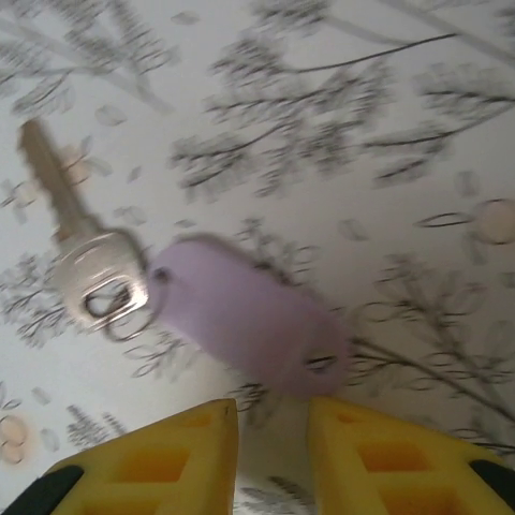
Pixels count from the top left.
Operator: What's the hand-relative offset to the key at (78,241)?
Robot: left by 1.9 inches, up by 1.3 inches, forward by 1.0 inches
